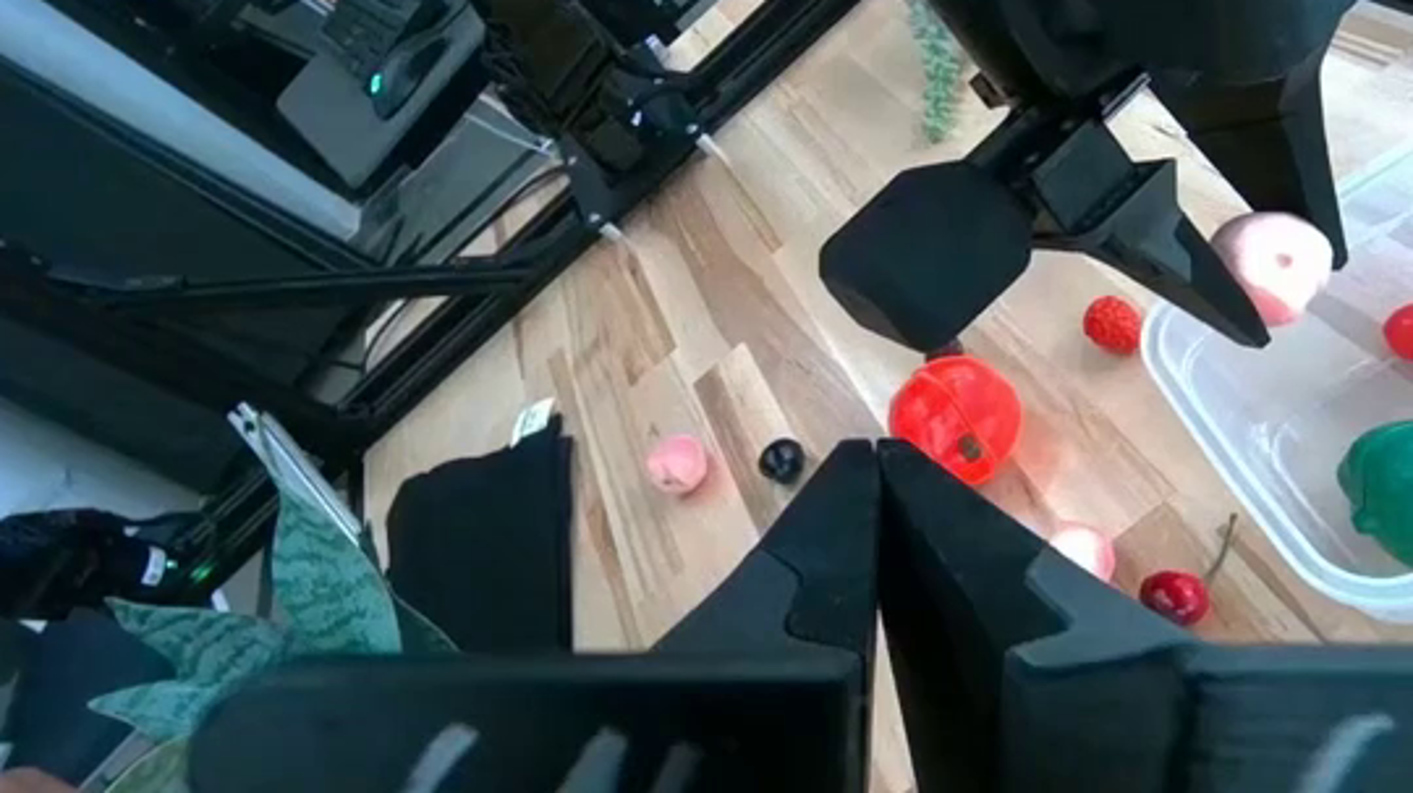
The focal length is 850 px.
Operator: Which edge of the photo, left or right, is the pink round toy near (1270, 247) nearer to?
Robot: right
Operator: Suppose someone pokes the pink round toy so it slides left in the picture; does it go toward the centre or away from the centre of the frame?
Robot: toward the centre
